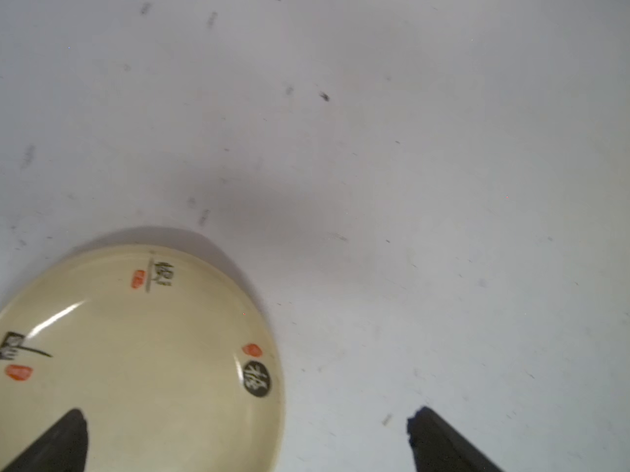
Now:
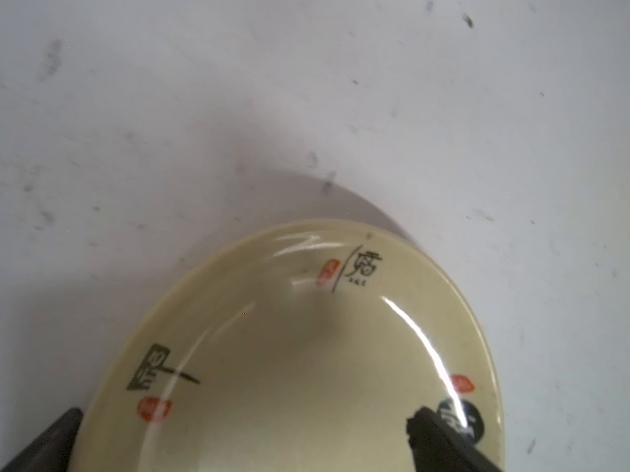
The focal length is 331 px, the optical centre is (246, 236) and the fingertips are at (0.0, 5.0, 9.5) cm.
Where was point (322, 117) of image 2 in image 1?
[200, 175]
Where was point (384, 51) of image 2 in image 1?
[251, 126]
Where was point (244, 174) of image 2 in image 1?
[142, 215]
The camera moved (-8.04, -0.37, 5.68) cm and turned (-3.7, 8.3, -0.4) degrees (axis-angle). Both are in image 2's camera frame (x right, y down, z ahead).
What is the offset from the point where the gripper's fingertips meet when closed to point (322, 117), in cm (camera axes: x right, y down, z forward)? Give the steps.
Same point in image 1: (200, 175)
Lens distortion: small
Without the rotation = (200, 175) rotated by (3.7, -8.3, 0.4) degrees = (149, 150)
Parallax in x = 149 - 322 = -173 px
Pixels from centre = 149 - 246 = -97 px
Depth = (focal length * move right - pixels from centre * move ahead) / parallax = (331 * (-8.04) - (-97) * 5.68) / (-173) = (-2661.24 - (-550.96)) / (-173) = -2110.28 / (-173) = 12.2 cm
Right of the camera ≈ 2.8 cm
Down from the camera ≈ -4.1 cm
From the fingertips = (right, down, depth) - fingertips = (2.8, -4.1, 12.2) - (0.0, 5.0, 9.5) = (2.8, -9.1, 2.7) cm
Between the fingers? no
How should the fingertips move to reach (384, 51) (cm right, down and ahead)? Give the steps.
Same point in image 1: (251, 126)
Lens distortion: small
Without the rotation = (251, 126) rotated by (3.7, -8.3, 0.4) degrees = (203, 101)
Parallax in x = 203 - 384 = -181 px
Pixels from centre = 203 - 246 = -43 px
Depth = (focal length * move right - pixels from centre * move ahead) / parallax = (331 * (-8.04) - (-43) * 5.68) / (-181) = (-2661.24 - (-244.24)) / (-181) = -2417 / (-181) = 13.4 cm
Right of the camera ≈ 5.6 cm
Down from the camera ≈ -7.0 cm
From the fingertips = (right, down, depth) - fingertips = (5.6, -7.0, 13.4) - (0.0, 5.0, 9.5) = (5.6, -12.0, 3.9) cm
Between the fingers? no
